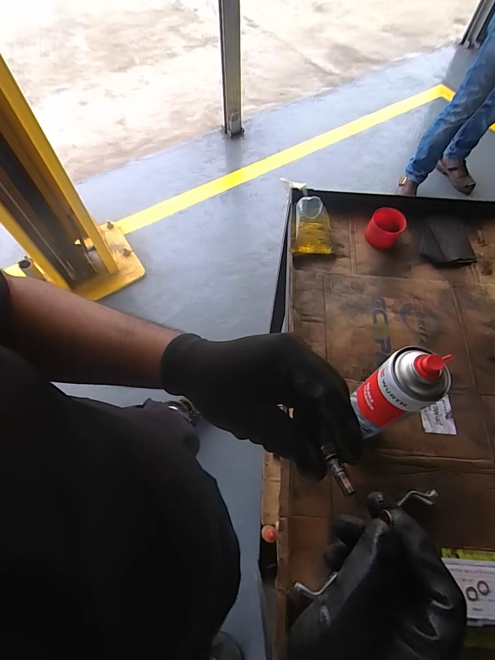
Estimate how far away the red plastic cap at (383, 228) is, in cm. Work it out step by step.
Endpoints: (397, 209), (372, 247)
Physical size ≈ 9.1 cm
Apparent size = √((397 − 372)² + (247 − 209)²) = 45 px
Focal length ≈ 340 px
Distance = focal length × physical size / apparent size = 340 × 9.1 / 45 = 68.8 cm
